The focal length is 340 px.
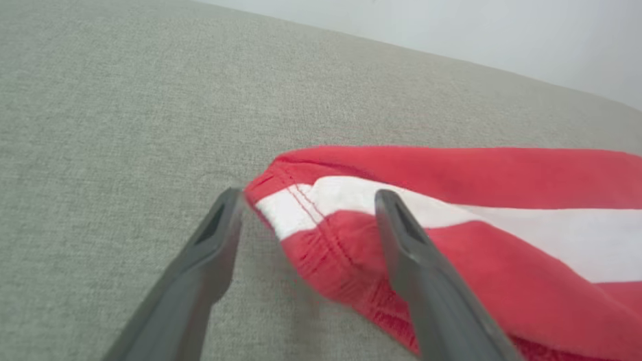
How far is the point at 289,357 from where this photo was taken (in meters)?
0.131

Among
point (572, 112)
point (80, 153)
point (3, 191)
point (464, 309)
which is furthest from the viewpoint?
point (572, 112)

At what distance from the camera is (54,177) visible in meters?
0.144

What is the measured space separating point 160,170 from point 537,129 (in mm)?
340

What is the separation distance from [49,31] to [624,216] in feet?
1.234

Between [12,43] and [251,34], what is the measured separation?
17.3cm

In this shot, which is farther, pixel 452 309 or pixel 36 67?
pixel 36 67

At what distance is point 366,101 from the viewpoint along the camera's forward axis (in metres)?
0.265

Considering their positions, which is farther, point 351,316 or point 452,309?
point 351,316

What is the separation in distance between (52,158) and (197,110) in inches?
3.19

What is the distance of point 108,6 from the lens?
0.849 ft

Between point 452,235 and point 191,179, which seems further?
point 191,179

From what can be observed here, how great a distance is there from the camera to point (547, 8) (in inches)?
23.21

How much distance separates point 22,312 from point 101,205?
0.052 metres

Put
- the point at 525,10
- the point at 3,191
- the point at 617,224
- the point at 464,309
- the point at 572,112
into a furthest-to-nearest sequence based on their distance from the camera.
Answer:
the point at 525,10 → the point at 572,112 → the point at 617,224 → the point at 3,191 → the point at 464,309

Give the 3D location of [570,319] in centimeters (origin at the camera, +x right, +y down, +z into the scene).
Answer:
(9.8, 5.5, 13.0)

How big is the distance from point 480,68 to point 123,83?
40.6cm

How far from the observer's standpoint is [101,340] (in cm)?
11.3

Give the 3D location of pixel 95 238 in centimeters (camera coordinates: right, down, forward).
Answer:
(-9.7, 2.5, 13.3)

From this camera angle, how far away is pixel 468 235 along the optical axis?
0.136m

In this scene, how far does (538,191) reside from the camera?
0.573 feet

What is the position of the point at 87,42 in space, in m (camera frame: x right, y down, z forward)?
(-0.162, -0.097, 0.216)

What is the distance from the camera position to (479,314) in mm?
68
